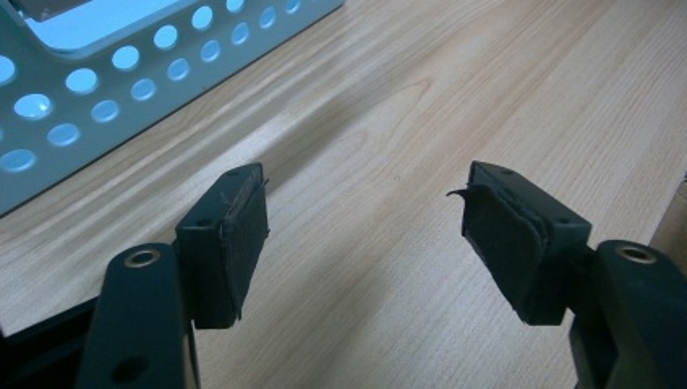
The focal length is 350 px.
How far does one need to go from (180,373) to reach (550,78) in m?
0.216

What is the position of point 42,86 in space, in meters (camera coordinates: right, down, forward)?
(-0.087, -0.031, 0.101)

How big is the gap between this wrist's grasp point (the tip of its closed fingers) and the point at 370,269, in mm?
44

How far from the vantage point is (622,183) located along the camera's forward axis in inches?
6.63

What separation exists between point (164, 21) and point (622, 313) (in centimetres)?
14.1

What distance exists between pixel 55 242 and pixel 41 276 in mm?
12

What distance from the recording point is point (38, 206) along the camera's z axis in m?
0.129

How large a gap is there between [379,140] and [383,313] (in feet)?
0.247

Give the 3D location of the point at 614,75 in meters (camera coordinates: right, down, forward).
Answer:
(0.155, -0.068, 0.199)

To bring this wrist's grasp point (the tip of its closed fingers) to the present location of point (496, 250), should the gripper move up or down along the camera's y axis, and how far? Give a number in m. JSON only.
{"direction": "down", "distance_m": 0.019}

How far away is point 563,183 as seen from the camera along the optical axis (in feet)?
0.538

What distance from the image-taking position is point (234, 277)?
0.250ft

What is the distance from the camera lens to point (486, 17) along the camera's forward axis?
8.05 inches

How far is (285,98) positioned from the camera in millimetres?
163

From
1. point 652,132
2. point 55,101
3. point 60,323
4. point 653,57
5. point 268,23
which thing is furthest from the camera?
point 653,57

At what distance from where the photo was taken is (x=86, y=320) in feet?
0.210

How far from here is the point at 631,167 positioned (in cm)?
17.3

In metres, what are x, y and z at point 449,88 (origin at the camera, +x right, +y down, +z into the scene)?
(0.054, -0.054, 0.178)

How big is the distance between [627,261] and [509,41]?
0.562 feet

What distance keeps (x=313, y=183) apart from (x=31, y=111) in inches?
3.67

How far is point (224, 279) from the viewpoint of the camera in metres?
0.074

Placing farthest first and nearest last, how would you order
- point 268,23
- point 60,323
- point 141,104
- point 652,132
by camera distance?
point 652,132 > point 268,23 > point 141,104 > point 60,323

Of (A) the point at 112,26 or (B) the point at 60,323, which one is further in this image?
(A) the point at 112,26

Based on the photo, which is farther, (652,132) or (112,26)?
(652,132)

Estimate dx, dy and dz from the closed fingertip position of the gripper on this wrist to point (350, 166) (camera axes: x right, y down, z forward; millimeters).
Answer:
(-2, -8, 45)

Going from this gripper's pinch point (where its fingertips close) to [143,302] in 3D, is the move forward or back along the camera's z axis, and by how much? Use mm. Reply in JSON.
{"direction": "back", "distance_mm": 48}

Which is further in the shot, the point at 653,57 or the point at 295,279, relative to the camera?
the point at 653,57
